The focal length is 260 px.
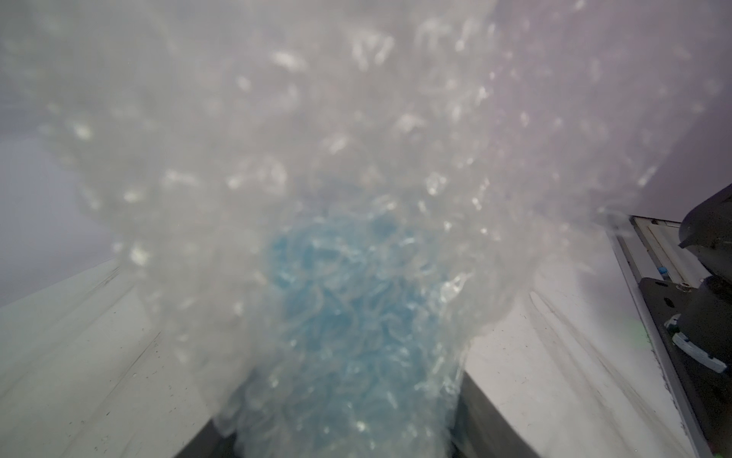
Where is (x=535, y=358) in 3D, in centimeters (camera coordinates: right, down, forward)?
(16.8, 12.0, 24.8)

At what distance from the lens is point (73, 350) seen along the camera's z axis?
28.3 centimetres

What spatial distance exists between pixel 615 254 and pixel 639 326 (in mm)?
154

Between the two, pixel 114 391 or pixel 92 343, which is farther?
pixel 92 343

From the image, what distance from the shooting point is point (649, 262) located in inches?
14.56

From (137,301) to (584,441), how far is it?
19.65 inches

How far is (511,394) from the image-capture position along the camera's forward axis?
0.724 ft

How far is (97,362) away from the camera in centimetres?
26.8

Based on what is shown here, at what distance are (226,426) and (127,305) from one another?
0.400 metres

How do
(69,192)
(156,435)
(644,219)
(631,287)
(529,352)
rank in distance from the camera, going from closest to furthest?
(156,435), (529,352), (631,287), (69,192), (644,219)

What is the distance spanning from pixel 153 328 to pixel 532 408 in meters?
0.400

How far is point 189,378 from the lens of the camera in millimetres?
249

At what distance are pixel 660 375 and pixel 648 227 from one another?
1.142 ft

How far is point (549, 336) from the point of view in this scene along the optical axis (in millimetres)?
268

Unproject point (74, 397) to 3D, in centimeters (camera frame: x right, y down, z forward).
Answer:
(-26.9, 15.0, 23.7)

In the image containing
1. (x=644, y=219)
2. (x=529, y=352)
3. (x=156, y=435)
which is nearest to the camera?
(x=156, y=435)

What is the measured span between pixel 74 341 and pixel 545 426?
485 mm

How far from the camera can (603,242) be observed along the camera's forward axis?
0.412 meters

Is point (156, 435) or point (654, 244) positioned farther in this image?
point (654, 244)

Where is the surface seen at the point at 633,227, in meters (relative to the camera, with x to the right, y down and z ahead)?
(0.479, 0.003, 0.452)

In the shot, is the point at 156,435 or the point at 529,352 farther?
the point at 529,352

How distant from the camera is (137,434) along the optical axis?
0.208 meters

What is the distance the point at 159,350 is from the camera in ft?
0.910
